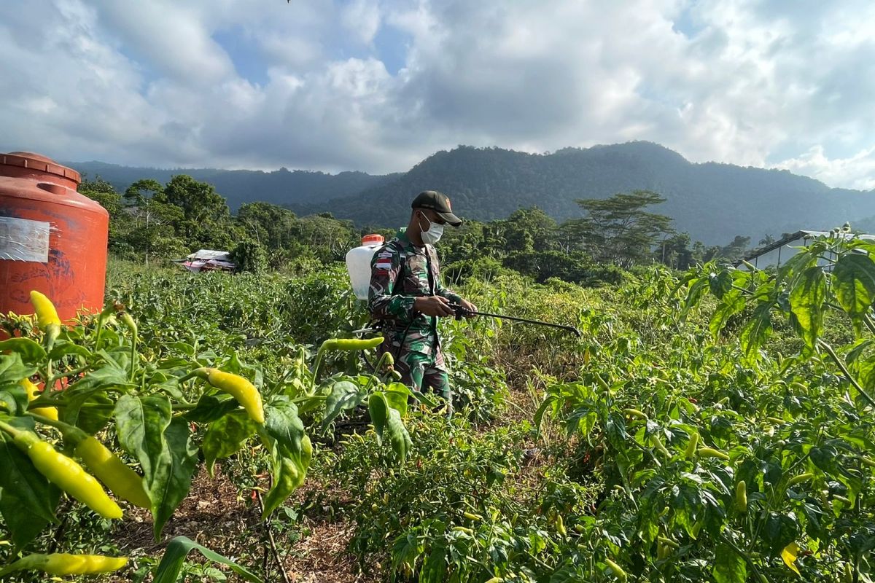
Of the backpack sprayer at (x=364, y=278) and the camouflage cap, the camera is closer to the camouflage cap.
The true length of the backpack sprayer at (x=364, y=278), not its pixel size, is 140 cm.
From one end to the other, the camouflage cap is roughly 24 cm.
